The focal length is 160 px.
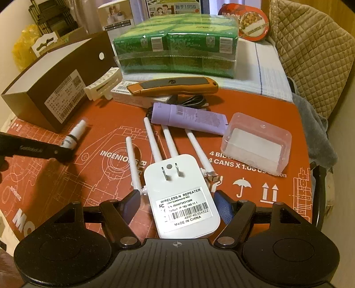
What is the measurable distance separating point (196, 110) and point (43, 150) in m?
0.212

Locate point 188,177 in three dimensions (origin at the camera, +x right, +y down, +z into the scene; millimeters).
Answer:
(10, 21, 143)

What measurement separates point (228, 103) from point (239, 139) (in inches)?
3.21

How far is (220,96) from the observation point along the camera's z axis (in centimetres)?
27.7

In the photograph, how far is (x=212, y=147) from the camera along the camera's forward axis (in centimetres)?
22.0

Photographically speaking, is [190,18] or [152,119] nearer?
[152,119]

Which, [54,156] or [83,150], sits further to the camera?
[83,150]

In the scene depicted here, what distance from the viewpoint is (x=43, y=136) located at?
0.932 ft

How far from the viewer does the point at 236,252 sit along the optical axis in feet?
0.166

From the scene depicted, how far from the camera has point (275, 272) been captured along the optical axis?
3.6 cm

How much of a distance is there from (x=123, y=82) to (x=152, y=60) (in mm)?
80

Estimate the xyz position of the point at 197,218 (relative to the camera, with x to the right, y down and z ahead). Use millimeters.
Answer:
(16, 51, 123)

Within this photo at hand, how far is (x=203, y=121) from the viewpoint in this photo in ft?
0.720

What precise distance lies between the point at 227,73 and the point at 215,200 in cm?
26.7

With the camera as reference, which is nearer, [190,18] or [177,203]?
[177,203]

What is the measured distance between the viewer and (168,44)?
0.272 m

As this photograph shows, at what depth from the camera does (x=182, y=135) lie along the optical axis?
0.776 feet
